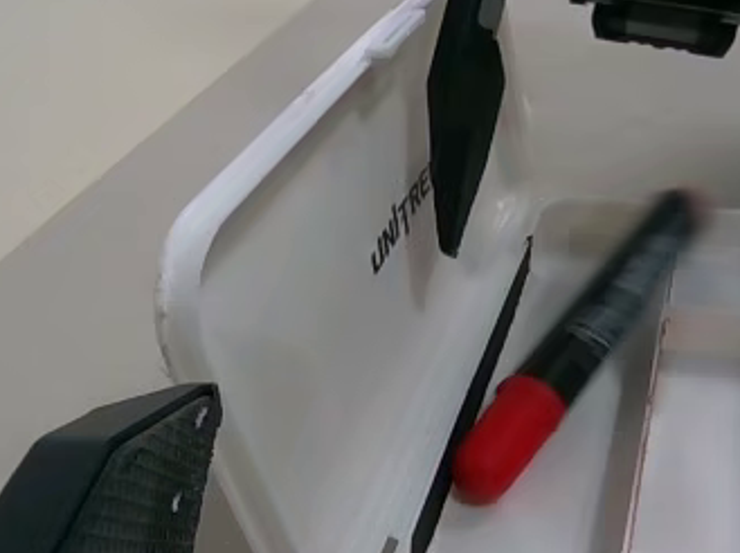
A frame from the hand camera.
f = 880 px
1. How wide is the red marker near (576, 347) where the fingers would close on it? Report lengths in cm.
1.6
